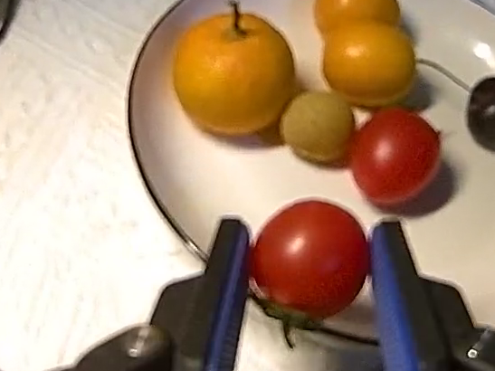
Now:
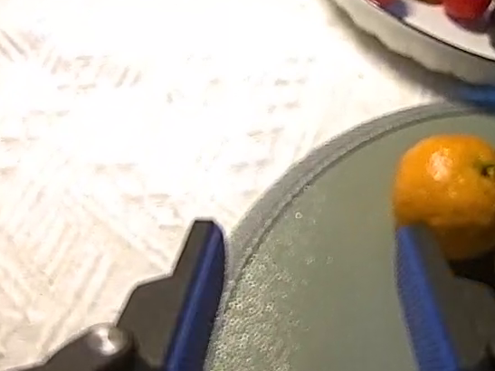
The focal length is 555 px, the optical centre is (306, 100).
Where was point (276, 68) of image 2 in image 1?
out of view
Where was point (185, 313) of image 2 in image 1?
on the gripper
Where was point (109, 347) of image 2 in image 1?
on the gripper
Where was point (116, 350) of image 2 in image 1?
on the gripper
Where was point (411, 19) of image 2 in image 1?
hidden
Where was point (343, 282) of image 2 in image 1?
out of view
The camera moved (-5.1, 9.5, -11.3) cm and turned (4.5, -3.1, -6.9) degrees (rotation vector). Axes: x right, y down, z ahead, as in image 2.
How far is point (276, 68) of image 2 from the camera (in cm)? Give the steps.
Match in image 1: out of view, so can't triangulate
Depth ~ 24.3 cm
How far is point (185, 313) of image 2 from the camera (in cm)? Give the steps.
Match in image 1: it moves with the camera, so can't triangulate
Depth ~ 8.6 cm
